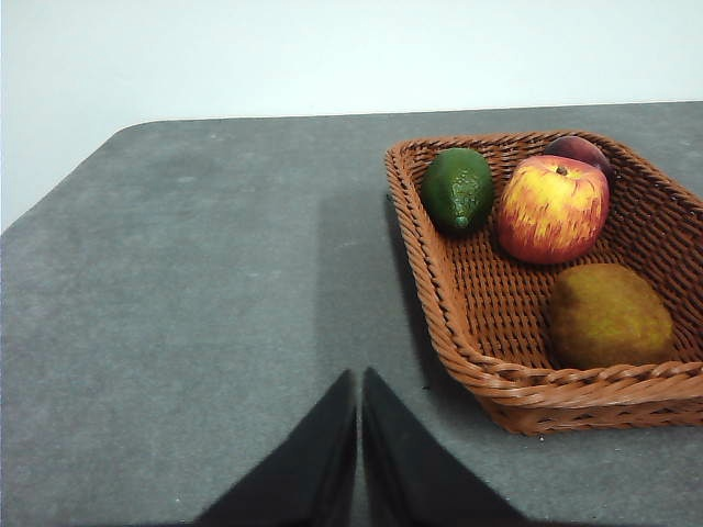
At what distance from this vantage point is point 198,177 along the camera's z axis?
20.54 inches

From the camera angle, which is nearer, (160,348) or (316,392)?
(316,392)

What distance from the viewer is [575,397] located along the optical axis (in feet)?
0.63

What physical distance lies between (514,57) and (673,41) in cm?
21.3

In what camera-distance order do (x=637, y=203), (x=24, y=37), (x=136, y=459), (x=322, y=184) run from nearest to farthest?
(x=136, y=459)
(x=637, y=203)
(x=322, y=184)
(x=24, y=37)

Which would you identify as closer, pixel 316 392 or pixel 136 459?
pixel 136 459

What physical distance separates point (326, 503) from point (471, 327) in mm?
232

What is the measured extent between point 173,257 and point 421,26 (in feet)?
1.45

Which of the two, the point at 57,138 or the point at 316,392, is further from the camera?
the point at 57,138

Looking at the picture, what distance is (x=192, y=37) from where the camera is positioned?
2.056 ft

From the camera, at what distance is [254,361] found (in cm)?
29.2

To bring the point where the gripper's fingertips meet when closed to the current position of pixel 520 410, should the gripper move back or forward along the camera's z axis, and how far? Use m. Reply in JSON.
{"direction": "forward", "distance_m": 0.094}

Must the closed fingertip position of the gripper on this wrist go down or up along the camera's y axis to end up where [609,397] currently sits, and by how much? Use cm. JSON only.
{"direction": "down", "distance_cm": 2.2}

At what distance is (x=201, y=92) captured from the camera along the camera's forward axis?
0.66 metres

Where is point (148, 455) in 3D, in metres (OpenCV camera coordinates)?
(-0.101, 0.092, 0.241)

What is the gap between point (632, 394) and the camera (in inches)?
7.60

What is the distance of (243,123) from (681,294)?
55.3 cm

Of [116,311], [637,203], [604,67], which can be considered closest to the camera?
[116,311]

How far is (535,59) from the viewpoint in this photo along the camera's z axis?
664 millimetres

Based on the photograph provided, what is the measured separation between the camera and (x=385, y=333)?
31.0 cm

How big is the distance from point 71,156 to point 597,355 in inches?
28.32

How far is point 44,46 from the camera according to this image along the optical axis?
2.046 ft

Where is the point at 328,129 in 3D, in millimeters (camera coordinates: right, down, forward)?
(-40, -177, 650)

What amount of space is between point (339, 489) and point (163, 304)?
0.912ft

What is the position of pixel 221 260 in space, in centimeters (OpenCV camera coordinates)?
(-10.6, -0.3, 38.4)

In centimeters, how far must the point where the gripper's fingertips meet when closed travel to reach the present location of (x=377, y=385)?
1.3

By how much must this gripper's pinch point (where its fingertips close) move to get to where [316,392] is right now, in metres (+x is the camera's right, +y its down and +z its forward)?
(-0.024, 0.040, 0.148)
